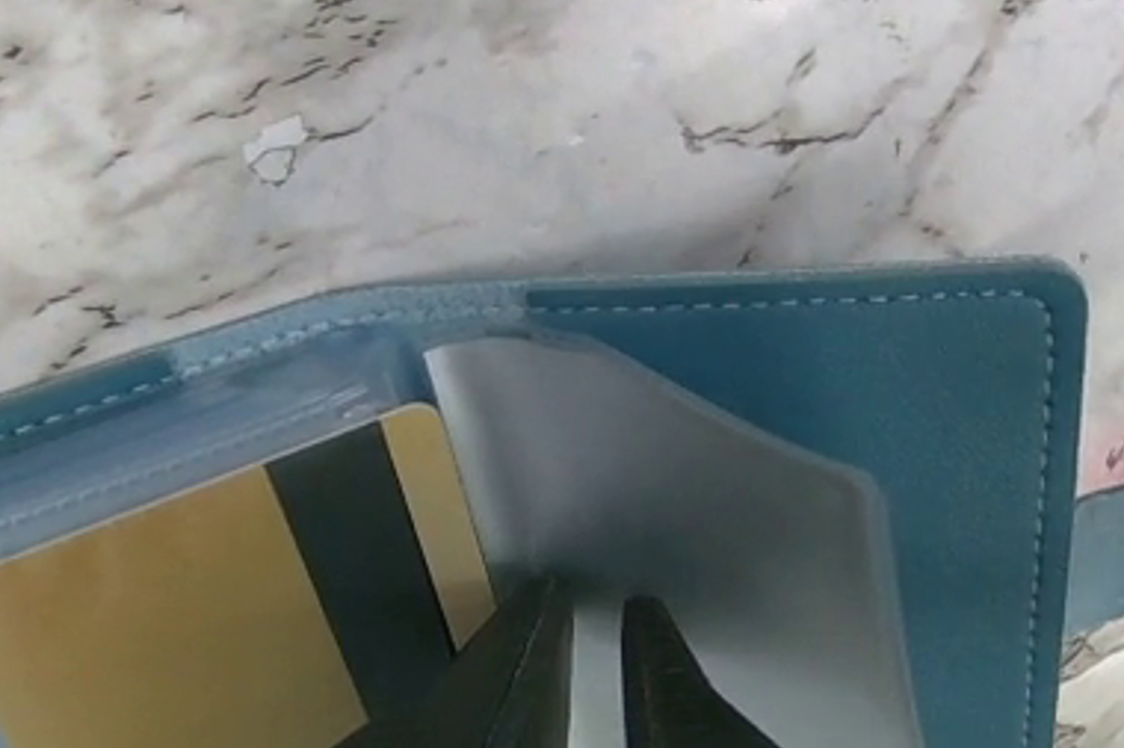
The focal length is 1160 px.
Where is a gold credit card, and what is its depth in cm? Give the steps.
Position in the image: (184, 648)
Opposite edges: (1, 727), (476, 545)
Size in the image = √((476 − 1)² + (727 − 545)²) = 509 px
True size ≈ 5.2 cm
Distance = focal length × true size / size in the image = 1160 × 5.2 / 509 = 11.9 cm
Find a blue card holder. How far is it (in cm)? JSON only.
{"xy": [933, 376], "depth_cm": 12.0}
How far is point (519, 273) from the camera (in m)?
0.142
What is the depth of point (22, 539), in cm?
11.1
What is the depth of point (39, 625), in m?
0.114
